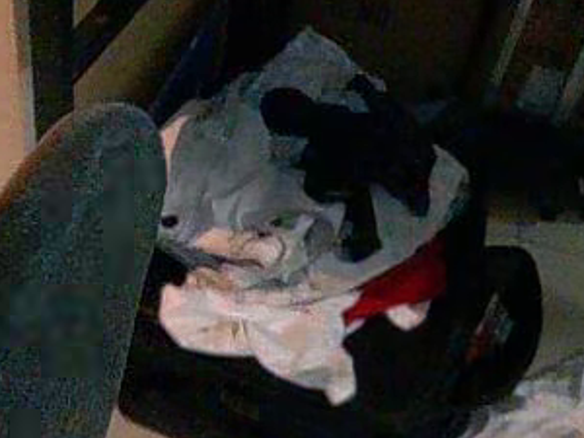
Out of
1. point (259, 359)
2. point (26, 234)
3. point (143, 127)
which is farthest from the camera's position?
point (259, 359)

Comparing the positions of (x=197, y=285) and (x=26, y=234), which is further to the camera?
(x=197, y=285)

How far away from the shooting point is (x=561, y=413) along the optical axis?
3.186 ft

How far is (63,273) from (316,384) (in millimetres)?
688

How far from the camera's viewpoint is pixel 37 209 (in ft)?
0.246

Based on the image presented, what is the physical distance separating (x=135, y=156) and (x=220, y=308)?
0.694 m

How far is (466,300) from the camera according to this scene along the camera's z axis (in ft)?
2.975

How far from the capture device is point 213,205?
826mm

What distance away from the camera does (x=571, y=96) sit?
1212 mm

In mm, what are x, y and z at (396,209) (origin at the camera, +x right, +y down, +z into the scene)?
(118, -11, 893)

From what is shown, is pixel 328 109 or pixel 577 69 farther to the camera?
pixel 577 69

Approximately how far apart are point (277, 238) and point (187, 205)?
0.099 metres

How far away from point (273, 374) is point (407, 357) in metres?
0.163

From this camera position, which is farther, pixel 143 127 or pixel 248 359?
pixel 248 359

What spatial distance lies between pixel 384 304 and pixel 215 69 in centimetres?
43.2

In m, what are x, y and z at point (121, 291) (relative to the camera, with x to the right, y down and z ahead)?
(-0.018, 0.007, 0.086)

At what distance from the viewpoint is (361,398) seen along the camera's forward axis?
80.2 cm

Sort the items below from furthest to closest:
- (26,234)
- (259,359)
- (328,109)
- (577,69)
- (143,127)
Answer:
1. (577,69)
2. (328,109)
3. (259,359)
4. (143,127)
5. (26,234)

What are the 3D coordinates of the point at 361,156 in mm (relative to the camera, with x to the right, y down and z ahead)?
(78, -70, 889)

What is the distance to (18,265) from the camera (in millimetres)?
69

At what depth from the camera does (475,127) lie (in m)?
1.006

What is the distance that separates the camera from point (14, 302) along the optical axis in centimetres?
6.7

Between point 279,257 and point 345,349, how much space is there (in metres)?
0.117
